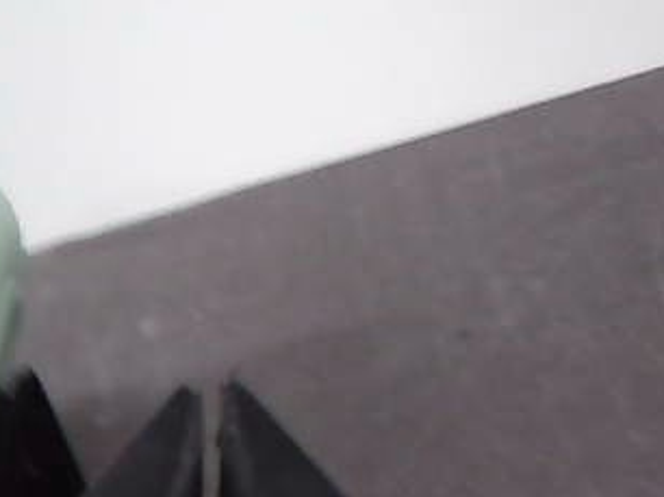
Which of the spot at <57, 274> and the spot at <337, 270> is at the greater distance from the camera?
the spot at <57, 274>
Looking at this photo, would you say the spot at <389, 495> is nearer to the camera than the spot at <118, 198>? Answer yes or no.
yes
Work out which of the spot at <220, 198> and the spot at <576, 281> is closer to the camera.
the spot at <576, 281>
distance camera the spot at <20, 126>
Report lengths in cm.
roughly 71.0 cm
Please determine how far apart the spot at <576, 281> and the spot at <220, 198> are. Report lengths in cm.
roughly 31.5 cm
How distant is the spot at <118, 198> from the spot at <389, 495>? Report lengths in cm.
roughly 41.1 cm
